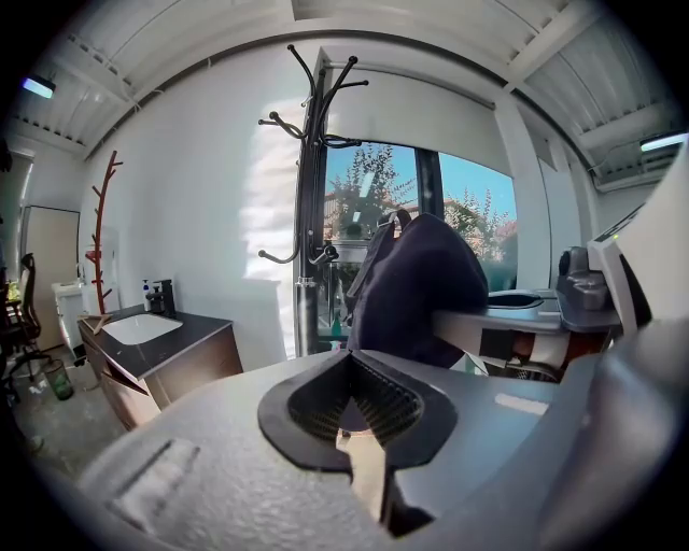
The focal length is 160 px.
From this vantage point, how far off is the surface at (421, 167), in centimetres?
~87.5 centimetres
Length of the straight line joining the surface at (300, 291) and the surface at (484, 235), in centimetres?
~128.2 centimetres
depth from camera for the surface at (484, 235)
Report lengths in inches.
~37.3 inches
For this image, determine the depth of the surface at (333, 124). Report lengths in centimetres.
~75.2 centimetres
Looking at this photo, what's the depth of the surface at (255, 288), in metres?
~0.628 metres
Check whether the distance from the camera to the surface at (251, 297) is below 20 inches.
no
